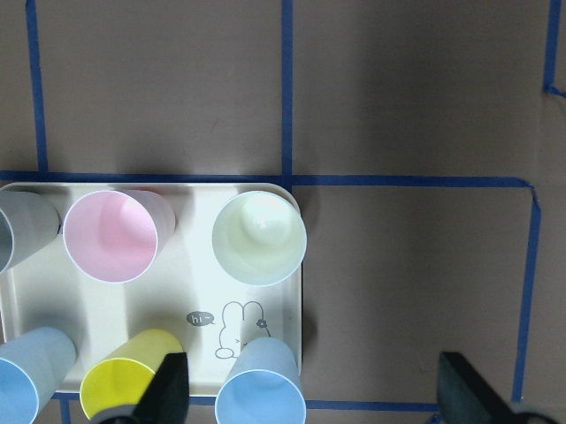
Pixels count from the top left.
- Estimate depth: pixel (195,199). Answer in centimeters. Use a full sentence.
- In camera coordinates, pixel (195,199) has a depth of 40.2 cm.
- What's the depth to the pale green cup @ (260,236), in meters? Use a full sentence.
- From the viewpoint of this photo, the pale green cup @ (260,236) is 0.407 m away.
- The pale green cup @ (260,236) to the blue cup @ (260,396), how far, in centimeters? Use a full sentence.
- A straight line from the pale green cup @ (260,236) to the blue cup @ (260,396) would be 16.2 cm long.
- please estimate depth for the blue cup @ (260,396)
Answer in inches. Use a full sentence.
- From where the picture was taken, the blue cup @ (260,396) is about 16.3 in away.
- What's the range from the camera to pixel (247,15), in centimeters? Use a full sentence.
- Pixel (247,15) appears at a camera distance of 37.5 cm.
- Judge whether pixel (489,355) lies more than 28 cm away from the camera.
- Yes
